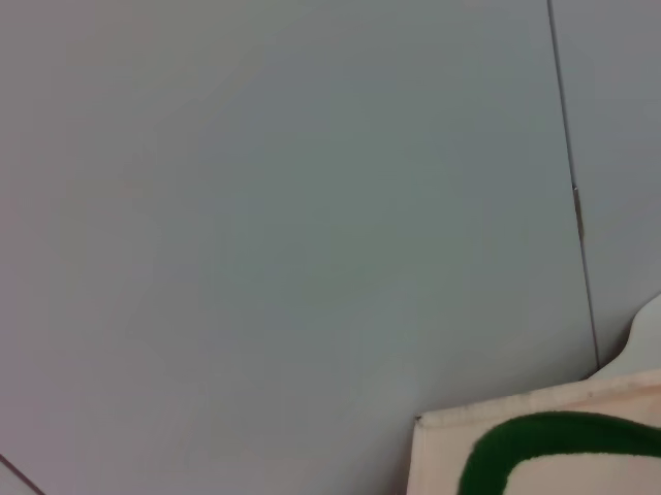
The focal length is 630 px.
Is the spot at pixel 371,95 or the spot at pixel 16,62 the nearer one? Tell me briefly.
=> The spot at pixel 16,62, by the look of it.
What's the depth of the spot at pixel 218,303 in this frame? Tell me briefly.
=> Roughly 36.6 cm.
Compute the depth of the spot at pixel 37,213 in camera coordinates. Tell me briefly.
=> 30.2 cm, roughly.
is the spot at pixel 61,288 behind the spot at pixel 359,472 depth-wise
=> No.
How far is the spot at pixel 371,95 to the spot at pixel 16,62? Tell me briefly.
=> Looks like 17.7 cm.
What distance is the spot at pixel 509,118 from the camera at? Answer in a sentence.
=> That's 39.7 cm.
